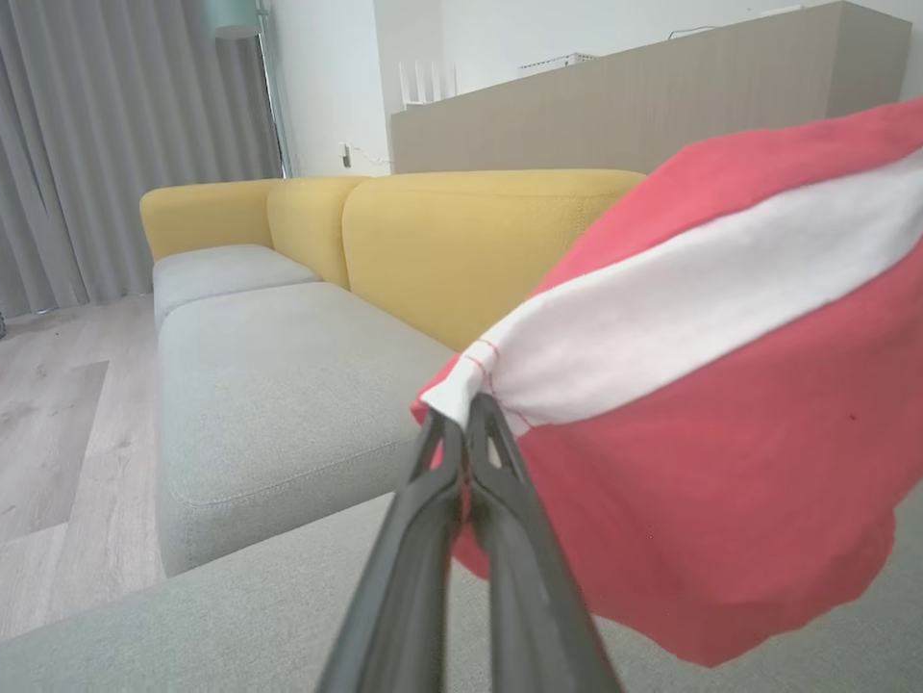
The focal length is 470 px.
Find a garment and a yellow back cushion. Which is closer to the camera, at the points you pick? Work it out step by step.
Garment: pixel (741, 369), depth ≈ 11.4 cm
Yellow back cushion: pixel (455, 237), depth ≈ 97.5 cm
Comparison: 11.4 < 97.5
Closer: garment
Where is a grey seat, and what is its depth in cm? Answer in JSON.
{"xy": [296, 369], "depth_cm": 86.1}
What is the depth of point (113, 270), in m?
3.138
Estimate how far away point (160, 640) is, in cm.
36.2
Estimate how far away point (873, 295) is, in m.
0.126
